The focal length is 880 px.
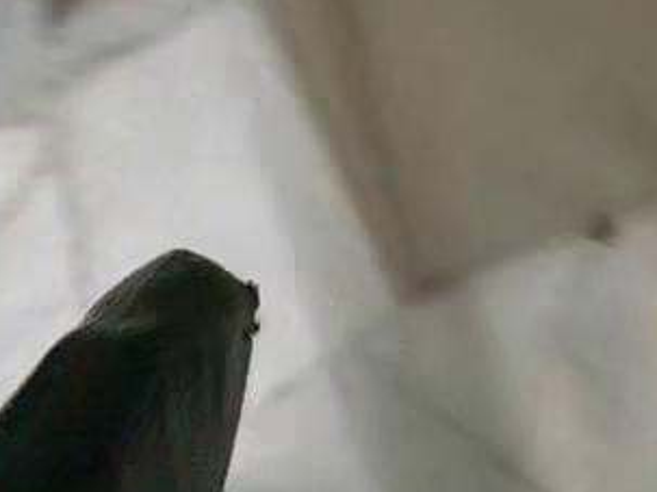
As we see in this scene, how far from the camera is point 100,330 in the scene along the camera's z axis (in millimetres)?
81

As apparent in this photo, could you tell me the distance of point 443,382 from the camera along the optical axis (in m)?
0.686

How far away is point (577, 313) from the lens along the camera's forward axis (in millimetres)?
681

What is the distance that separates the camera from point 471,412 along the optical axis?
2.228 feet

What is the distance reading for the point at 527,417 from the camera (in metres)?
0.673

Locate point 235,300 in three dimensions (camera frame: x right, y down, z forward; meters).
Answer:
(-0.010, 0.006, 0.099)

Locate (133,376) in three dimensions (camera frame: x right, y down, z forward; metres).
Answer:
(-0.015, 0.011, 0.074)

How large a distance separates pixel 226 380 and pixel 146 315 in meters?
0.015

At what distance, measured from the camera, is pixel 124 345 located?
0.078 m

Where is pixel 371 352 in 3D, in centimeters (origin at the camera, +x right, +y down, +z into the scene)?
(3.5, 8.5, 69.7)

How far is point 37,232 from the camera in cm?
76.8

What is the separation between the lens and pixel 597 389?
0.670 meters

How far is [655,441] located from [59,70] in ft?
1.960

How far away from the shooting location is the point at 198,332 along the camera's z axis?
85 mm
